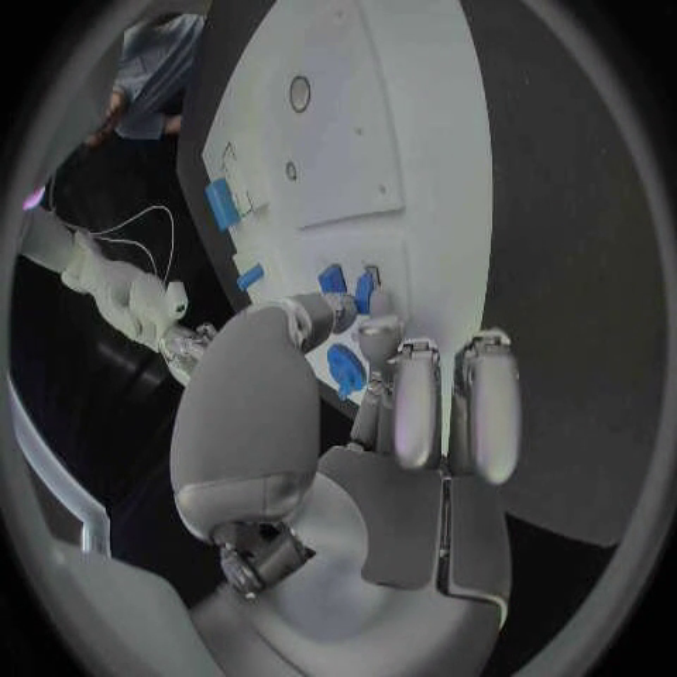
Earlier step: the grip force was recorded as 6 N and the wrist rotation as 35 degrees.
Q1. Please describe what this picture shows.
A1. The picture is a fisheye view of grey robotic parts beside a white table bearing several blue objects, with a white robotic arm and part of a person visible on the left.

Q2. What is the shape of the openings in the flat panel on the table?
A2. The openings appear rounded, with an oval outline in this view.

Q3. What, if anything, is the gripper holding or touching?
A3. It is not clear from this view whether the gripper is holding or touching anything, although its parts are close to some blue objects.

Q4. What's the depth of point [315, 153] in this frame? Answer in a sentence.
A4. From the viewpoint of this photo, point [315, 153] is 10.8 centimetres away.

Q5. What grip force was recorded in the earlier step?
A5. The recorded grip force was 6 N.

